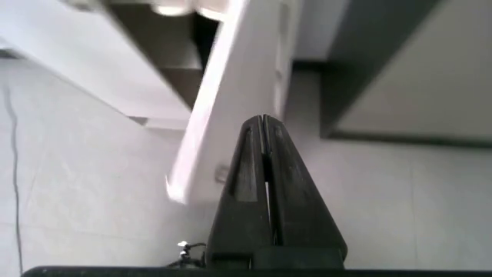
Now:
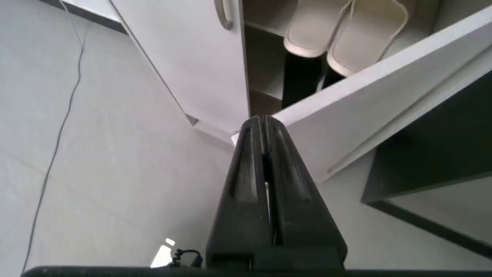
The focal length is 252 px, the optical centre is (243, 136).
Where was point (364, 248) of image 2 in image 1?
[336, 180]
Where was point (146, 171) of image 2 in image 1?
[114, 184]
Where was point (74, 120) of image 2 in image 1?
[24, 162]
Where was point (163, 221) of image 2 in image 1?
[147, 225]
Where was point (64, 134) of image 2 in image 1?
[20, 179]
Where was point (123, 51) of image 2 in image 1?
[48, 77]
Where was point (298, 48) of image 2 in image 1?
[176, 8]
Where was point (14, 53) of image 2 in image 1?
out of view
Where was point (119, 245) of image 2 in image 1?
[113, 262]
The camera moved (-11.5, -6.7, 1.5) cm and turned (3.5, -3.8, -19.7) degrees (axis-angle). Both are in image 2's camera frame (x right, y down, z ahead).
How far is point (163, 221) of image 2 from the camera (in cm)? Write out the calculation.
Same point in image 1: (147, 225)
Lens distortion: small
Corrected for the turn = (147, 225) rotated by (-3.5, 3.8, 19.7) degrees = (137, 205)
Shift in x = 137 − 163 = -26 px
Pixels from centre = 137 − 243 = -106 px
Depth = (focal length × move right − pixels from centre × move ahead) / shift = (252 × (-11.5) − (-106) × 1.5) / (-26) = (-2898 − (-159)) / (-26) = -2739 / (-26) = 105.3 cm
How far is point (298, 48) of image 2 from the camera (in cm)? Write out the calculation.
Same point in image 1: (176, 8)
Lens distortion: small
Corrected for the turn = (176, 8) rotated by (-3.5, 3.8, 19.7) degrees = (237, 16)
Shift in x = 237 − 298 = -61 px
Pixels from centre = 237 − 243 = -6 px
Depth = (focal length × move right − pixels from centre × move ahead) / shift = (252 × (-11.5) − (-6) × 1.5) / (-61) = (-2898 − (-9)) / (-61) = -2889 / (-61) = 47.4 cm
